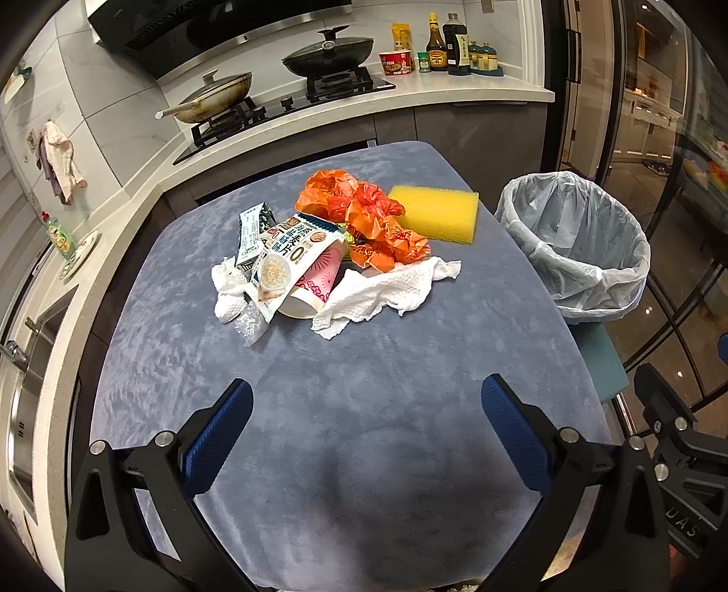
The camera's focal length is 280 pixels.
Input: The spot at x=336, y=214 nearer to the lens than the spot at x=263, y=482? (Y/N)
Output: N
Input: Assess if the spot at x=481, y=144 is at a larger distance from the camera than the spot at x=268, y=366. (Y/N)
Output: Y
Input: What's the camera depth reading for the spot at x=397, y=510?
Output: 6.6 inches
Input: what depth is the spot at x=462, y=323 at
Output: 10.0 inches
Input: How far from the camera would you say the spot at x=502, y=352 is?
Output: 8.9 inches
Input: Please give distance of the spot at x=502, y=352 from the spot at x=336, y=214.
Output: 9.4 inches
